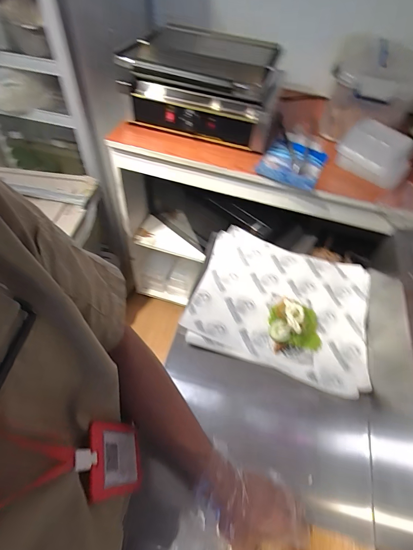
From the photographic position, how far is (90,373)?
0.948 feet

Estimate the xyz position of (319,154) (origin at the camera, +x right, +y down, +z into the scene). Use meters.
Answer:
(0.331, -0.353, 0.908)

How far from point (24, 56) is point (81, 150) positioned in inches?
10.78

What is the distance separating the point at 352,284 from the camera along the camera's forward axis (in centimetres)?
72.0

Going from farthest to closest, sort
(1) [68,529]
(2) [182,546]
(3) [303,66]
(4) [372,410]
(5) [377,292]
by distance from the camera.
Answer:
(3) [303,66] > (5) [377,292] > (4) [372,410] > (2) [182,546] > (1) [68,529]

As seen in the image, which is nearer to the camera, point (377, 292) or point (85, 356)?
point (85, 356)

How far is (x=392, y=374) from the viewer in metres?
0.620

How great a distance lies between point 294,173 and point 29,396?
807 mm

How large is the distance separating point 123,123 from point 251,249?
0.559 meters

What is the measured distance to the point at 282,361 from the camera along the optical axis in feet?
1.939

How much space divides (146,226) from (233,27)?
75.4 centimetres

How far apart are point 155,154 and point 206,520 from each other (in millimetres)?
835

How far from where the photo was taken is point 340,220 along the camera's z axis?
0.895m

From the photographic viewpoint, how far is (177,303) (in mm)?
1563

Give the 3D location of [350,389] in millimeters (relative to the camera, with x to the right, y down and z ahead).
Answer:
(260, 207, 562)

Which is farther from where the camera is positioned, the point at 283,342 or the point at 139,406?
the point at 283,342

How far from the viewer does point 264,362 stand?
58.5 cm

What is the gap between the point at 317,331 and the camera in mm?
637

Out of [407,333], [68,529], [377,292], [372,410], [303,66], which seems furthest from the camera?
[303,66]

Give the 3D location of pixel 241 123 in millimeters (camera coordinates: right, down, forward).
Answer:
(97, -418, 858)

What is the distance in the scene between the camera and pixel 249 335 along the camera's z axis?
62.3cm

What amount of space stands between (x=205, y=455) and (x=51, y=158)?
3.830 ft

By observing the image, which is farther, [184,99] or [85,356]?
[184,99]
